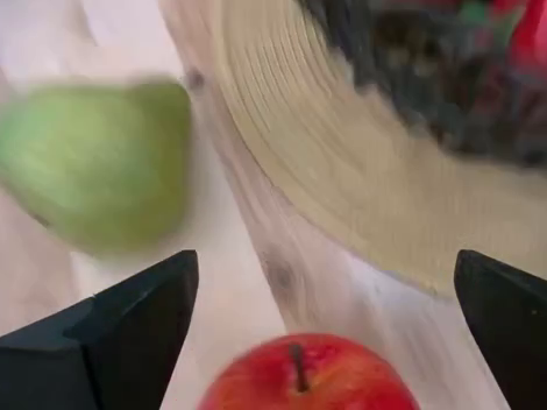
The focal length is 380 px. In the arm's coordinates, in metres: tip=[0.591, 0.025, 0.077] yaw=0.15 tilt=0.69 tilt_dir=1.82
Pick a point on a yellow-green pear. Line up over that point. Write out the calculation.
Yellow-green pear: pixel (85, 142)
Going straight down, the gripper lands at: (326, 291)
Gap right in the picture ≈ -0.083 m
Gap up in the picture ≈ 0.043 m
Picture right, in the arm's axes = (cos(yaw), sin(yaw)) = (cos(0.15), sin(0.15)) = (0.989, 0.149)
Picture up, in the arm's axes = (-sin(yaw), cos(yaw)) = (-0.149, 0.989)
Move = gap right × picture right + gap up × picture up = -0.083 × (0.989, 0.149) + 0.043 × (-0.149, 0.989) = (-0.088, 0.030) m
New position = tip + move = (0.591, 0.025) + (-0.088, 0.030) = (0.503, 0.055) m
Distance to move = √((-0.088)² + 0.030²) = 0.093 m
Lined up already (within 0.02 m)? 0.093 ≥ 0.02, so no
